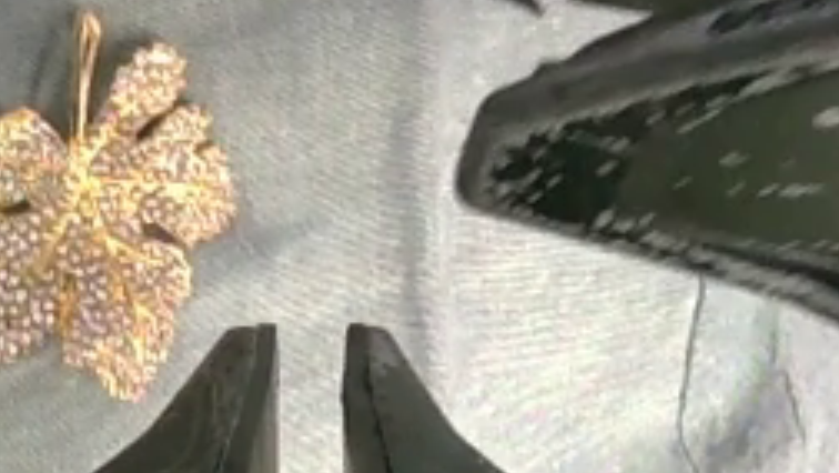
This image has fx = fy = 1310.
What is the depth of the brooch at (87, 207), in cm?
15.4
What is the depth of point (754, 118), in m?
0.09
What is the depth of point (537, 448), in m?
0.21
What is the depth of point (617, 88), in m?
0.09
